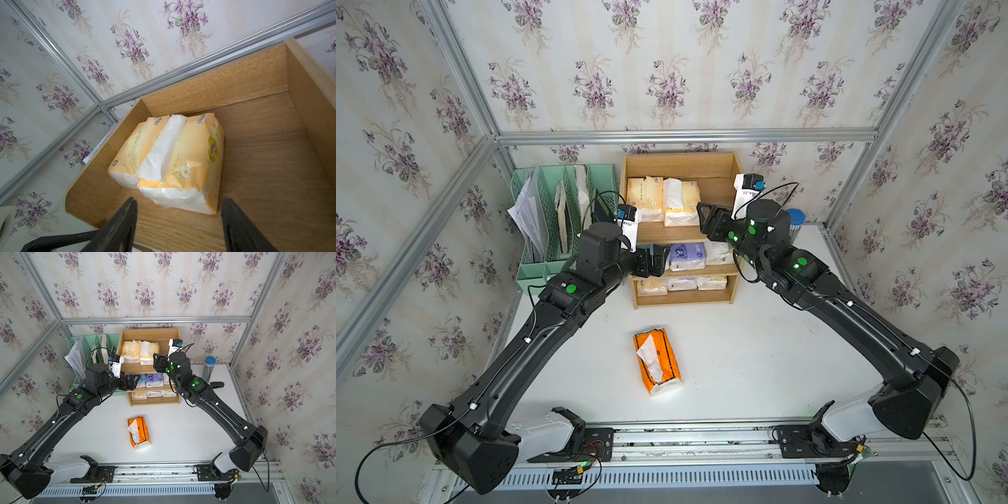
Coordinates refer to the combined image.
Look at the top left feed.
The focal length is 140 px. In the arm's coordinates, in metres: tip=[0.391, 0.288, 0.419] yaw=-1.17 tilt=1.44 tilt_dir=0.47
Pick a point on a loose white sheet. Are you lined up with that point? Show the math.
Loose white sheet: at (165, 148)
Going straight down, the gripper lands at: (217, 250)
Gap right in the picture ~ -0.031 m
Gap up in the picture ~ 0.093 m
Picture right, in the arm's axes = (cos(yaw), sin(yaw)) = (cos(-1.17), sin(-1.17)) = (0.390, -0.921)
Picture up, in the arm's axes = (-sin(yaw), cos(yaw)) = (0.921, 0.390)
Move = gap right * picture right + gap up * picture up = -0.031 * (0.390, -0.921) + 0.093 * (0.921, 0.390) = (0.074, 0.065) m
New position = tip + move = (0.391, 0.288) + (0.074, 0.065) = (0.465, 0.353) m
Distance to move = sqrt(0.074**2 + 0.065**2) = 0.098 m
Lined up (within 0.02 m)? 0.098 >= 0.02, so no
